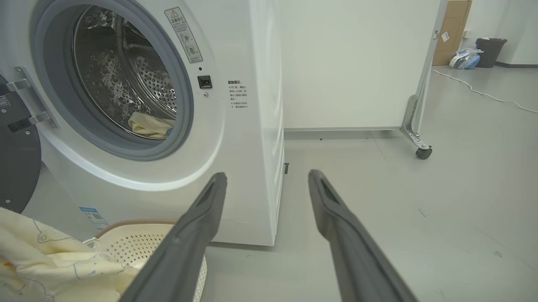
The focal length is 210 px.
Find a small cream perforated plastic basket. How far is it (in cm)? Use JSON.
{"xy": [129, 240], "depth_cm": 55.3}
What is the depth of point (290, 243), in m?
0.603
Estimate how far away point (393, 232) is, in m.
0.616
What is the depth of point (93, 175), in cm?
50.9
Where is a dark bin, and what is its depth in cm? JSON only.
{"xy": [490, 45], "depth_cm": 170.9}
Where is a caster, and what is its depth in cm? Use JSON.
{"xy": [423, 153], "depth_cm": 89.7}
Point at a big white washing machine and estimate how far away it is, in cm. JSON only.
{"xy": [170, 59], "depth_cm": 34.4}
